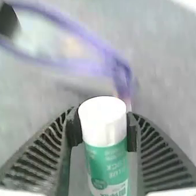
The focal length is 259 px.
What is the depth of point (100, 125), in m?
0.114
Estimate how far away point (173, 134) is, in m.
0.351
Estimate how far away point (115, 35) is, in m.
0.474
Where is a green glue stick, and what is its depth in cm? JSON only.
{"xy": [107, 162], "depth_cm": 12.2}
